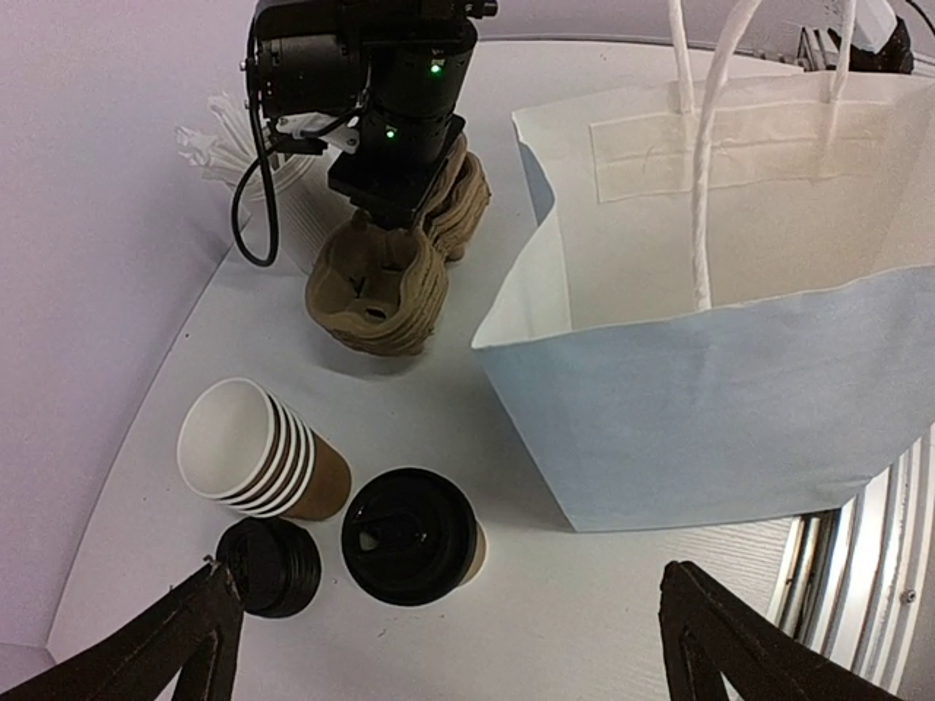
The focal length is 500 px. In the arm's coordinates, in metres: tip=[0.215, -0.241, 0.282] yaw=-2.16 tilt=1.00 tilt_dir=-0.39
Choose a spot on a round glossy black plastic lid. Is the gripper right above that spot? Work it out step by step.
Round glossy black plastic lid: pixel (411, 525)
Where the gripper would land: (567, 600)
Offset right in the image ≈ -0.083 m
Offset up in the image ≈ 0.048 m
Image right, in the arm's axes = (cos(yaw), sin(yaw)) = (cos(-2.16), sin(-2.16)) = (-0.556, -0.831)
Image up, in the arm's axes = (-sin(yaw), cos(yaw)) = (0.831, -0.556)
Move = offset right × image right + offset up × image up = -0.083 × (-0.556, -0.831) + 0.048 × (0.831, -0.556) = (0.086, 0.042) m
New position = tip + move = (0.215, -0.241) + (0.086, 0.042) = (0.301, -0.199) m
Length of the move = √(0.086² + 0.042²) = 0.096 m
Lined up (within 0.02 m)? 0.096 ≥ 0.02, so no
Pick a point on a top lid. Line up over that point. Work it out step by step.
Top lid: pixel (271, 555)
Where the gripper would land: (567, 600)
Offset right in the image ≈ -0.231 m
Offset up in the image ≈ 0.032 m
Image right, in the arm's axes = (cos(yaw), sin(yaw)) = (cos(-2.16), sin(-2.16)) = (-0.556, -0.831)
Image up, in the arm's axes = (-sin(yaw), cos(yaw)) = (0.831, -0.556)
Move = offset right × image right + offset up × image up = -0.231 × (-0.556, -0.831) + 0.032 × (0.831, -0.556) = (0.155, 0.174) m
New position = tip + move = (0.215, -0.241) + (0.155, 0.174) = (0.370, -0.067) m
Length of the move = √(0.155² + 0.174²) = 0.233 m
Lined up before the move (within 0.02 m)? 0.233 ≥ 0.02, so no
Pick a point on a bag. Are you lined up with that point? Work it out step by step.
Bag: pixel (666, 408)
Where the gripper would land: (567, 600)
Offset right in the image ≈ 0.057 m
Offset up in the image ≈ 0.057 m
Image right, in the arm's axes = (cos(yaw), sin(yaw)) = (cos(-2.16), sin(-2.16)) = (-0.556, -0.831)
Image up, in the arm's axes = (-sin(yaw), cos(yaw)) = (0.831, -0.556)
Move = offset right × image right + offset up × image up = 0.057 × (-0.556, -0.831) + 0.057 × (0.831, -0.556) = (0.016, -0.079) m
New position = tip + move = (0.215, -0.241) + (0.016, -0.079) = (0.231, -0.320) m
Length of the move = √(0.016² + (-0.079)²) = 0.081 m
Lined up (within 0.02 m)? 0.081 ≥ 0.02, so no
